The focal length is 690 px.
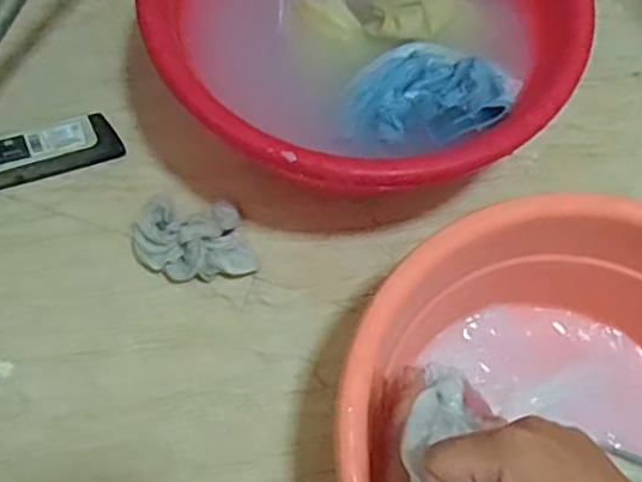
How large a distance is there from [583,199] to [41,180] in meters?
0.459

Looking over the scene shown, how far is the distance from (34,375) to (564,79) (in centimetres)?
48.2

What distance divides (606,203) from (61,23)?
54.1 cm

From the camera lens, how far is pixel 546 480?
316 millimetres

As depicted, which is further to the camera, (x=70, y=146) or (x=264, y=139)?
(x=70, y=146)

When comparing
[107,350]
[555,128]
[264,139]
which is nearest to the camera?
[264,139]

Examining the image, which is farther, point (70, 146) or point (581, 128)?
point (581, 128)

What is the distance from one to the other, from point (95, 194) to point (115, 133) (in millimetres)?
59

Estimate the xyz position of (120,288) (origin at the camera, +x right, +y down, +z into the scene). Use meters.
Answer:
(-0.172, 0.041, 0.589)

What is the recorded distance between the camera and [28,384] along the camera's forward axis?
1.803 feet

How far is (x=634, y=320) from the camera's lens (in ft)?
1.817

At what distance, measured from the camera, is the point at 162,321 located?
58.2 cm

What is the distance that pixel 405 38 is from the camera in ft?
2.016

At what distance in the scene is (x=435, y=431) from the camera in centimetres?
40.3

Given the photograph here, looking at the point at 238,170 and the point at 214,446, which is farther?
the point at 238,170

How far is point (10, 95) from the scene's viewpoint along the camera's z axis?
0.655 m

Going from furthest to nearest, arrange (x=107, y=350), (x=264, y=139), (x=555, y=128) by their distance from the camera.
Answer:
(x=555, y=128), (x=107, y=350), (x=264, y=139)

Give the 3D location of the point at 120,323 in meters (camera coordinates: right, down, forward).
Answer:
(-0.169, 0.069, 0.578)

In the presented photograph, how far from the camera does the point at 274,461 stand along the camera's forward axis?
54.1cm

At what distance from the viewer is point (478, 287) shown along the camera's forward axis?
536 millimetres

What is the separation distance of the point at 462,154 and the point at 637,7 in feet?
1.193

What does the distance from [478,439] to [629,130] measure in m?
0.460

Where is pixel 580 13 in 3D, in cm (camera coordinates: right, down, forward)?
(21.0, -18.4, 56.9)
